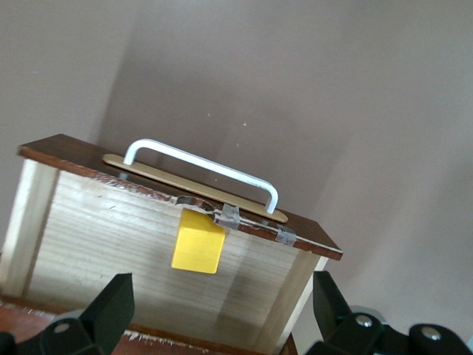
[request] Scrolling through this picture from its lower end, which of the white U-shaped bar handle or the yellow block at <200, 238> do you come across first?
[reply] the yellow block
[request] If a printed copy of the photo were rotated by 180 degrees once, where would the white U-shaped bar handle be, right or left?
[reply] right
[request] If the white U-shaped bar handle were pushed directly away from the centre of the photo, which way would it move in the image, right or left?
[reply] left
